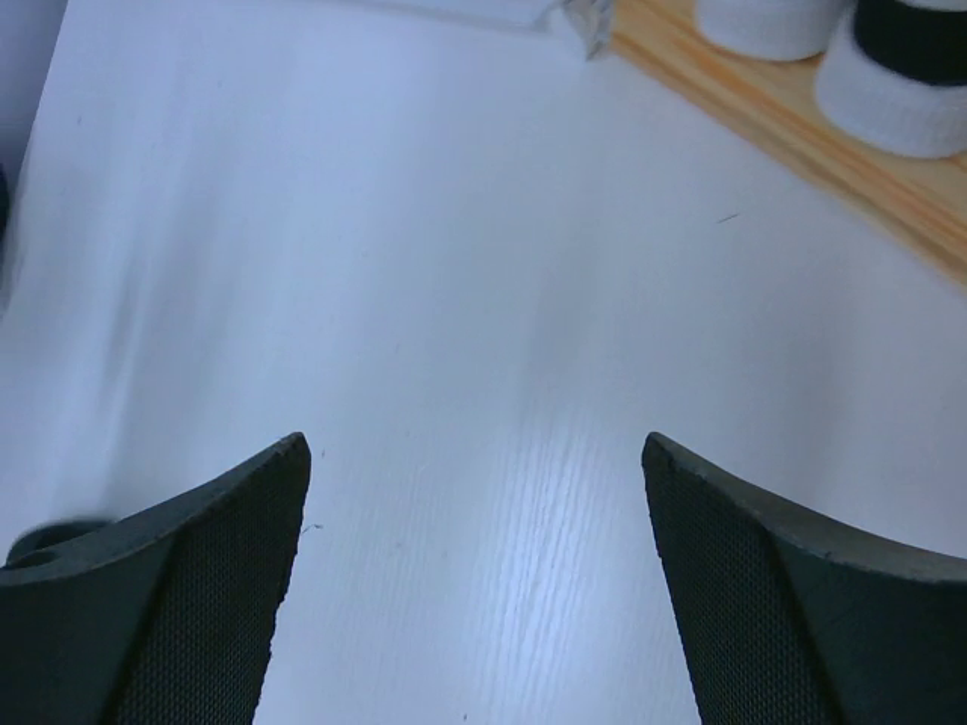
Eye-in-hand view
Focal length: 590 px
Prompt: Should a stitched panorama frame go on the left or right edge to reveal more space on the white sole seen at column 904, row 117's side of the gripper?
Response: right

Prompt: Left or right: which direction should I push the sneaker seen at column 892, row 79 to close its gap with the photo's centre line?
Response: left

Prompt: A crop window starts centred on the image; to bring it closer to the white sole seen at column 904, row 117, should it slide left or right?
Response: right

